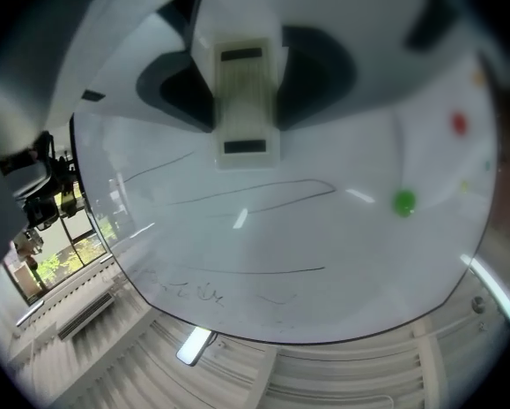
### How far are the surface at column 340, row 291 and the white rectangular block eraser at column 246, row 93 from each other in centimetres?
31.1 centimetres

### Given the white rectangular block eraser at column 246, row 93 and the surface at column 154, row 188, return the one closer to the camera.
the white rectangular block eraser at column 246, row 93

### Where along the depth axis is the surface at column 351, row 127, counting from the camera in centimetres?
11.3 centimetres

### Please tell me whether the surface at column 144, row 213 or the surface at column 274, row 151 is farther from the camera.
the surface at column 144, row 213

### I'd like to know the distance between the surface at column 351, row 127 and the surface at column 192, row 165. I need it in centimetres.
19.8 centimetres

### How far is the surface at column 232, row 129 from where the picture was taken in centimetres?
9.4 centimetres

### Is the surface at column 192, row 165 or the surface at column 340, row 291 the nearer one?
the surface at column 192, row 165

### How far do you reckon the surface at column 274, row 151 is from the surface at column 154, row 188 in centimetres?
21.2 centimetres

